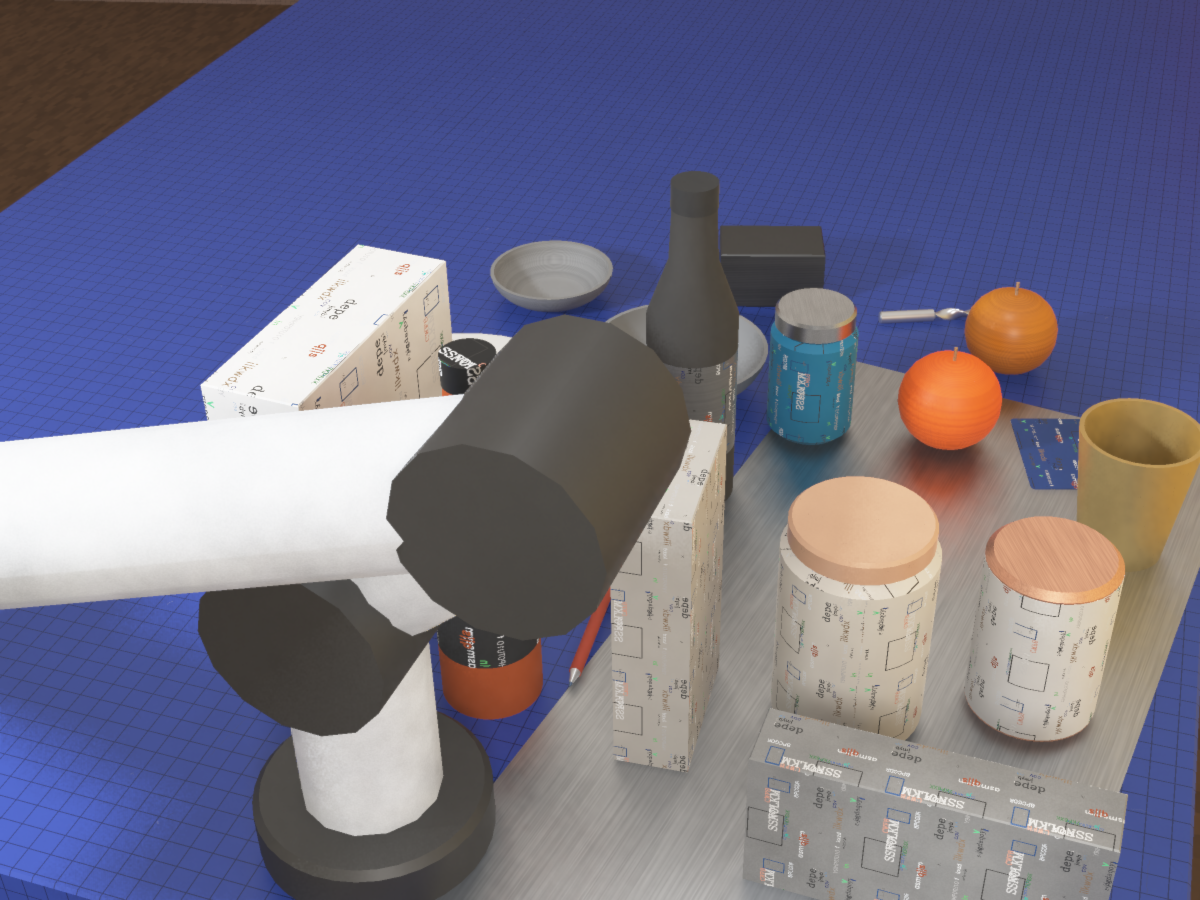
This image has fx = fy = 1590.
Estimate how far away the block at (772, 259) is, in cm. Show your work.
Real span ≈ 6.7 cm
Edge pixels: (772, 226), (772, 306)
Span in the image = 306 - 226 = 80 px
Distance from the camera = focal length * real span / span in the image = 1590 * 6.7 / 80 = 133.2 cm
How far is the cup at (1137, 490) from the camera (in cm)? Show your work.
Real span ≈ 10.9 cm
Edge pixels: (1135, 570), (1140, 399)
Span in the image = sqrt((1140 - 1135)^2 + (570 - 399)^2) = 171 px
Distance from the camera = focal length * real span / span in the image = 1590 * 10.9 / 171 = 101.4 cm
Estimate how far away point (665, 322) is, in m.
1.005
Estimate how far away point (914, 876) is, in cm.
77.7
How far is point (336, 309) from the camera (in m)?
0.908
